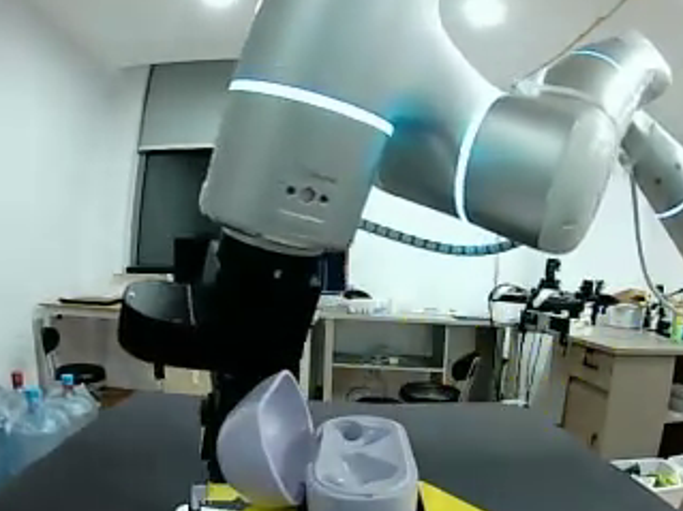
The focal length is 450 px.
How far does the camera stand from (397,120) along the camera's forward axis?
0.249 meters

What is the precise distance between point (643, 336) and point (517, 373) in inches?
30.81

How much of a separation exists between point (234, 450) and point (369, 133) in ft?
0.567

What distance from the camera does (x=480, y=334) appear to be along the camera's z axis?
2.598 m

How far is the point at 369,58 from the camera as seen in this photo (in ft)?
0.697

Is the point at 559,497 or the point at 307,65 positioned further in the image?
the point at 559,497

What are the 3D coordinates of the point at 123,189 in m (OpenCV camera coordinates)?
(-1.549, -0.511, 2.937)

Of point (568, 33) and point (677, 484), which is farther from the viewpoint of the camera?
point (568, 33)

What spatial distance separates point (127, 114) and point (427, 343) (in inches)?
105.65

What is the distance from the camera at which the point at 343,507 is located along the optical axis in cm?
8.7

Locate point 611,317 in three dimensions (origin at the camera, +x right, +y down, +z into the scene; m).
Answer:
(1.617, 0.329, 2.345)

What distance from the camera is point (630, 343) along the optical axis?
1.689 m

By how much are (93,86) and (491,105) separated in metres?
3.224

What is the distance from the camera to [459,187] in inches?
11.11

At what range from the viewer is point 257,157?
221mm

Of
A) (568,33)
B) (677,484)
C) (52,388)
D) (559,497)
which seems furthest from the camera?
(568,33)

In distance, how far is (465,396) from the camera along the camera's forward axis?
2.024 meters

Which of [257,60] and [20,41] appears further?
[20,41]

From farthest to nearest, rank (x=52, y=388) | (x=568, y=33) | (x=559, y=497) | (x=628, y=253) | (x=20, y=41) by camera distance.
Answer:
(x=628, y=253)
(x=568, y=33)
(x=20, y=41)
(x=52, y=388)
(x=559, y=497)

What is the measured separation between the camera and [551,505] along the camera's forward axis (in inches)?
13.87

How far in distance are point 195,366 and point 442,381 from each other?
7.979 ft

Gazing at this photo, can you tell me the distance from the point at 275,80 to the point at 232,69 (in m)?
3.192

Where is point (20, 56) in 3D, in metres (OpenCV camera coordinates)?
(-1.782, -1.186, 1.874)
